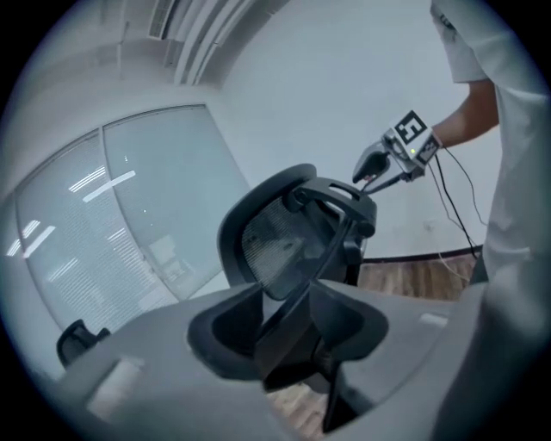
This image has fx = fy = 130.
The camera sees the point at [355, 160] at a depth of 0.980 metres.
